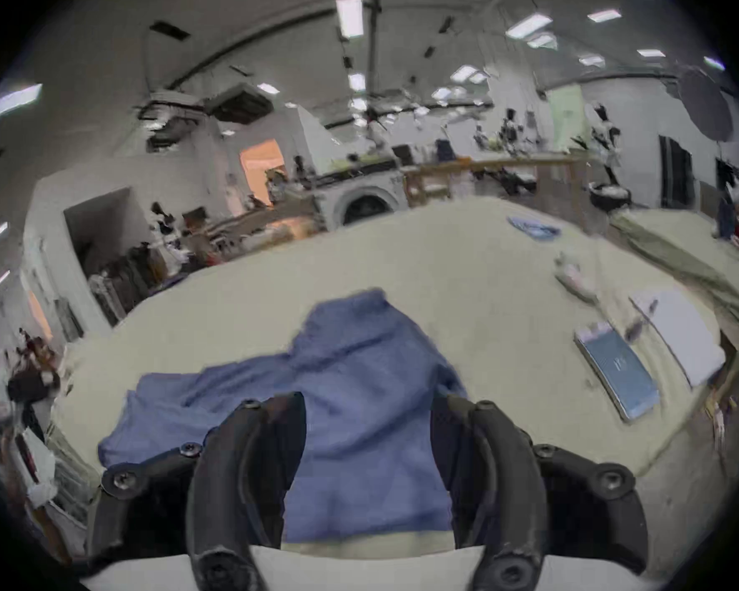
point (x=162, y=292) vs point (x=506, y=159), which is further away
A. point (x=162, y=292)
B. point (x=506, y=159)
B

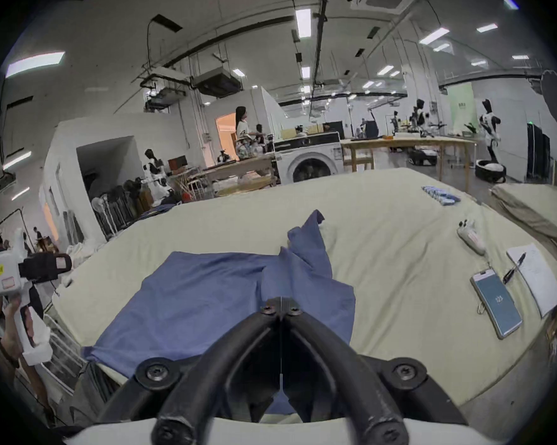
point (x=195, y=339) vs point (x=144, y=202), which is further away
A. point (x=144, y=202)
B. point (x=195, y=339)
A

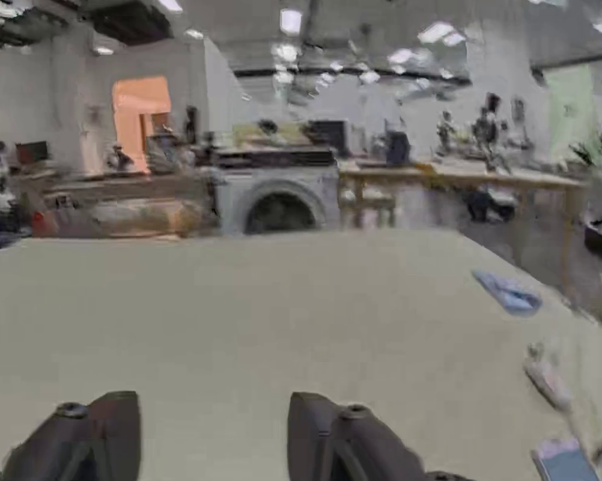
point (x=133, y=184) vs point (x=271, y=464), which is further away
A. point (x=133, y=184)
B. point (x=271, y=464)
A

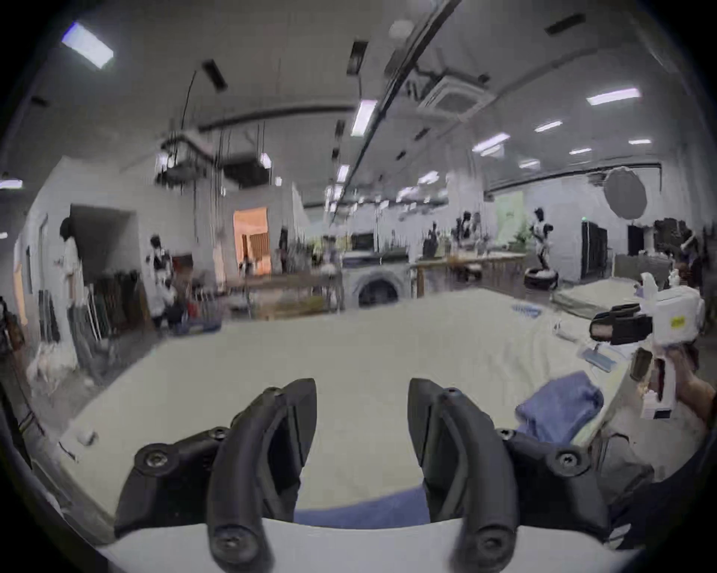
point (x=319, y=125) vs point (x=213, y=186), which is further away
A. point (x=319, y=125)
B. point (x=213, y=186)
A

